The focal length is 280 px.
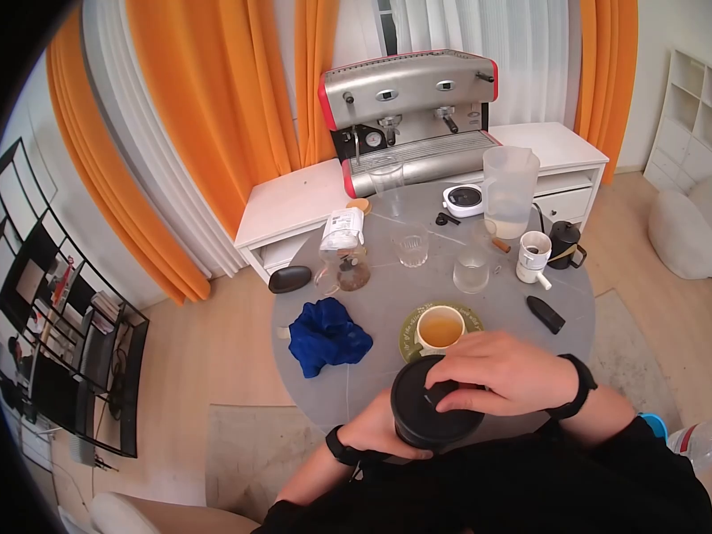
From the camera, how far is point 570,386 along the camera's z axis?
0.169 m

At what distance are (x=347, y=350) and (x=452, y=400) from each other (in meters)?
0.347

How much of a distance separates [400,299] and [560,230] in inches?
15.32

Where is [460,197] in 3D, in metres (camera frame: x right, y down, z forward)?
(0.278, -0.192, 0.694)

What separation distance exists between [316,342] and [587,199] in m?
1.483

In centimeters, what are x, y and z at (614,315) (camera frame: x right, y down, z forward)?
(125.9, 23.9, 89.2)

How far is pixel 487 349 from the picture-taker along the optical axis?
0.193m

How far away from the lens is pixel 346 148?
976 millimetres

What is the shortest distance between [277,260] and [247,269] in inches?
27.53

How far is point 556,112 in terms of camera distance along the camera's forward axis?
1.114 m

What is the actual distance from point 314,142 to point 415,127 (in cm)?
49.2

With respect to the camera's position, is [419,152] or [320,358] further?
[419,152]

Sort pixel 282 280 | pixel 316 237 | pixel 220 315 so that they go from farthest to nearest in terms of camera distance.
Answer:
pixel 220 315 > pixel 316 237 > pixel 282 280

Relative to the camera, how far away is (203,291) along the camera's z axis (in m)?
1.711

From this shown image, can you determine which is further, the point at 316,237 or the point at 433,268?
the point at 316,237

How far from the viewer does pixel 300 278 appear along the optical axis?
0.690 meters

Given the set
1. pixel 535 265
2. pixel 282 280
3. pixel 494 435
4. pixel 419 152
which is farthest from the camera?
pixel 419 152

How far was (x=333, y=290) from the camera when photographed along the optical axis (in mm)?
638

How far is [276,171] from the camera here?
1.322 m

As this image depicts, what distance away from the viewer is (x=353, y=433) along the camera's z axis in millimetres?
312

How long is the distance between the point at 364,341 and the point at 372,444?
0.861 feet

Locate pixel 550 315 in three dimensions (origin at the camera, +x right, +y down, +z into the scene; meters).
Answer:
(0.378, 0.096, 0.438)

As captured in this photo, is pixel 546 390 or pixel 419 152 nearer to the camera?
pixel 546 390
